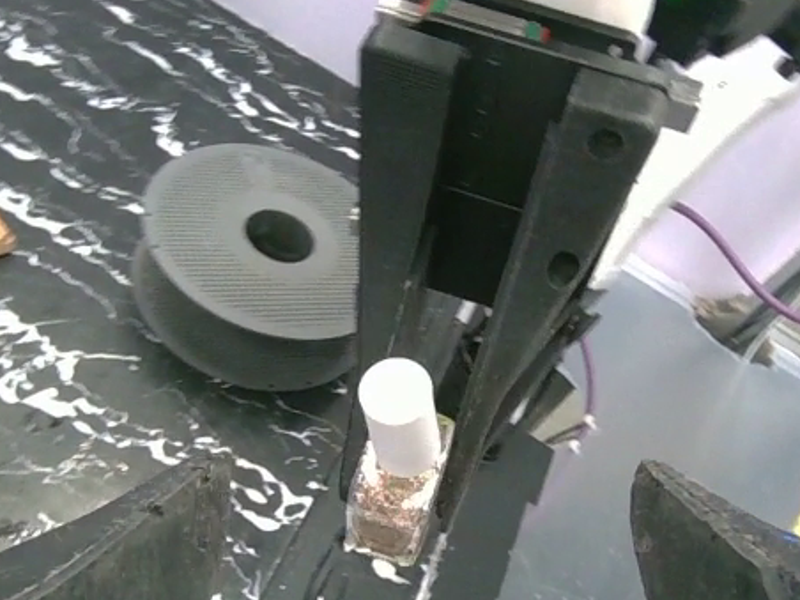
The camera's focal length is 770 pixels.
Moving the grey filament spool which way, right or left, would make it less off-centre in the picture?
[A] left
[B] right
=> B
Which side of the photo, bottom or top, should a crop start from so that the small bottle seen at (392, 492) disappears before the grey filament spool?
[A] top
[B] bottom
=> B
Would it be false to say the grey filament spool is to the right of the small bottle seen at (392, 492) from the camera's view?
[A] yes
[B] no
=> A
